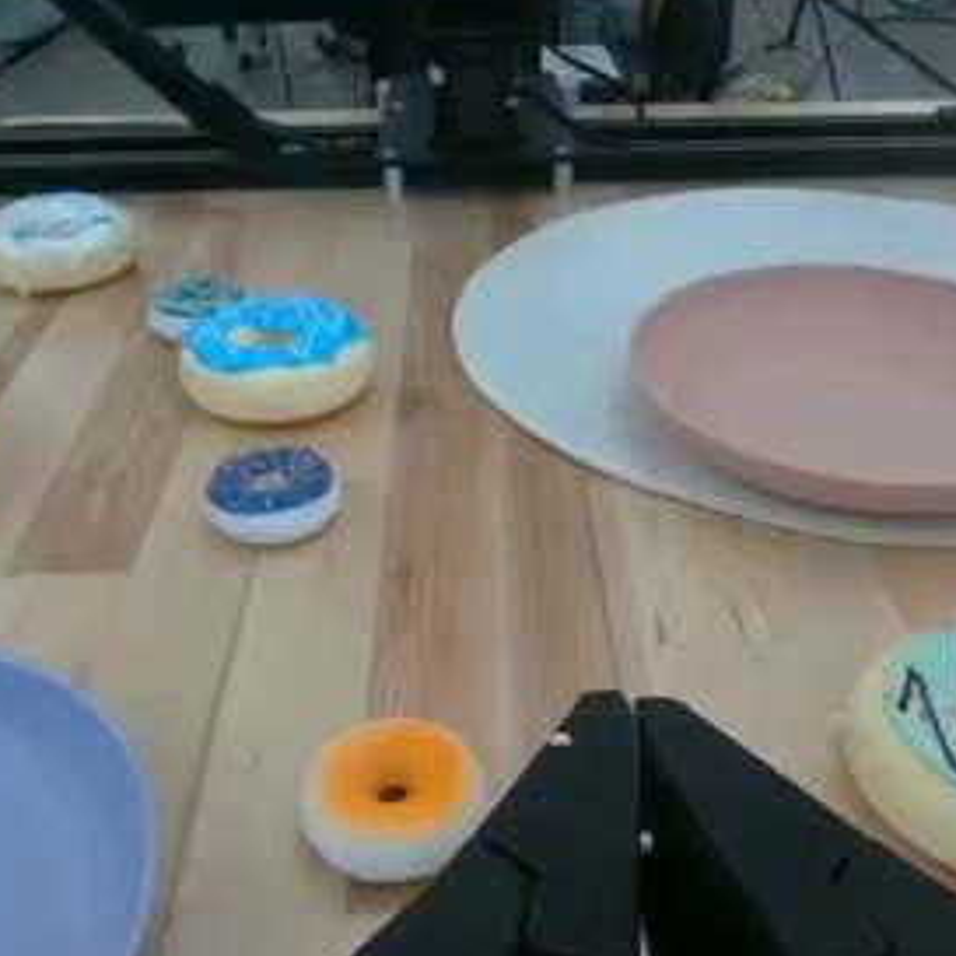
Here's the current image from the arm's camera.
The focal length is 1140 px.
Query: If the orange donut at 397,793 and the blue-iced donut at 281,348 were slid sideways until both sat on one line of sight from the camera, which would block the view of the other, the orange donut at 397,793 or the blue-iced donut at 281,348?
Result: the orange donut
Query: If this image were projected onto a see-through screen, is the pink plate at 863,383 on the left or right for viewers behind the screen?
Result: left
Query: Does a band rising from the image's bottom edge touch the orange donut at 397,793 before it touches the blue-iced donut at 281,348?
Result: yes
